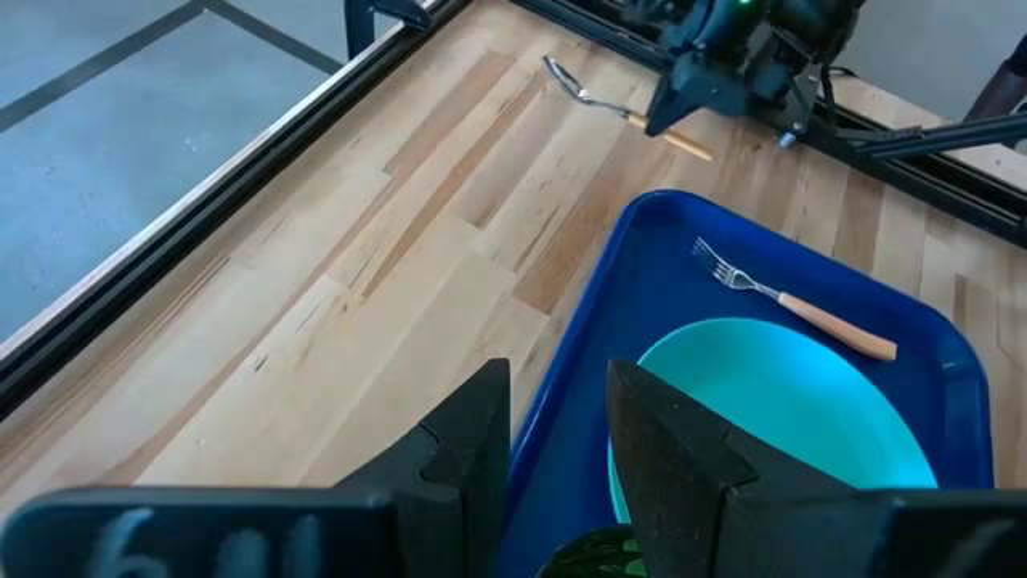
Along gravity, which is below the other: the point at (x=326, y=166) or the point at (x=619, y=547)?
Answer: The one that's lower is the point at (x=326, y=166).
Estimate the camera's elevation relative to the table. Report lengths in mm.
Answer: The lens's height over the table is 385mm.
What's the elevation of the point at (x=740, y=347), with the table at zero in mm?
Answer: Relative to the table, the height of the point at (x=740, y=347) is 26mm.
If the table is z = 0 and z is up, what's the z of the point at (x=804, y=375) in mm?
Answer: Measured up from the table, the point at (x=804, y=375) is at 22mm.
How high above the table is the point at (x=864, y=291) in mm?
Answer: Measured up from the table, the point at (x=864, y=291) is at 18mm.
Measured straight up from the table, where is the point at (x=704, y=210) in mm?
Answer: Measured up from the table, the point at (x=704, y=210) is at 20mm.
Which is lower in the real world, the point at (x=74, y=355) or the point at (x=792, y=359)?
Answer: Of the point at (x=74, y=355) and the point at (x=792, y=359), the point at (x=74, y=355) is lower.
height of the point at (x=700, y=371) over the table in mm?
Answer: The point at (x=700, y=371) is 15mm above the table.
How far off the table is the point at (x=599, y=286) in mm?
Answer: The point at (x=599, y=286) is 18mm above the table.
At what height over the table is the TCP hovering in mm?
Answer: The fingertips are 284mm off the table.
